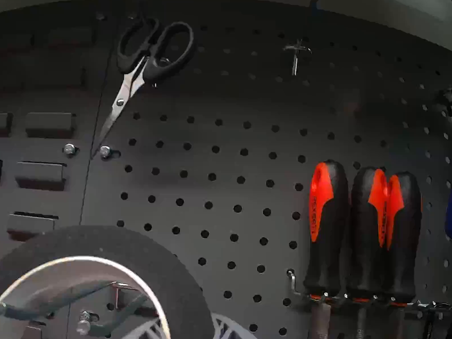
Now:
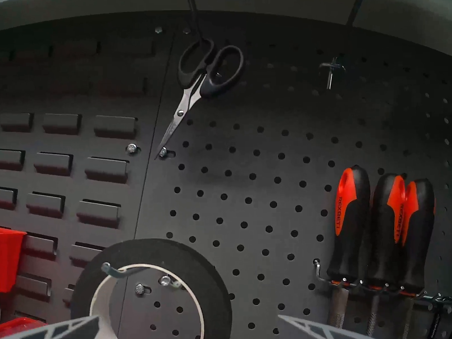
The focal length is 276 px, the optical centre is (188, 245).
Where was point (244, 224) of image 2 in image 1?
[205, 233]
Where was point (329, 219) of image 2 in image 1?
[303, 223]
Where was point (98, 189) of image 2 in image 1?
[31, 199]
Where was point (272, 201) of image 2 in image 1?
[235, 204]
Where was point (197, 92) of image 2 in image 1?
[140, 78]
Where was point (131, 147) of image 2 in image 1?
[69, 148]
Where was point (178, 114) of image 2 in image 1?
[117, 104]
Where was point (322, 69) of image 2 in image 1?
[286, 53]
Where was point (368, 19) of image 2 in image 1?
[335, 0]
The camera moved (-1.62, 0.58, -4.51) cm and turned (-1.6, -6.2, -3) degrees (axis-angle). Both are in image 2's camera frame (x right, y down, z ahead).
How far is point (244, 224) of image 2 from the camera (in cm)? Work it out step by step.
In image 1: (205, 233)
Lens distortion: small
Corrected for the turn = (205, 233) rotated by (1.6, 6.2, 3) degrees = (236, 227)
Shift in x = 236 − 244 = -8 px, too small to triangulate
Depth ≈ 28.2 cm
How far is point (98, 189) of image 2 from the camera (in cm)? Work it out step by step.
In image 1: (31, 199)
Lens distortion: too large to triangulate
Depth ≈ 31.2 cm
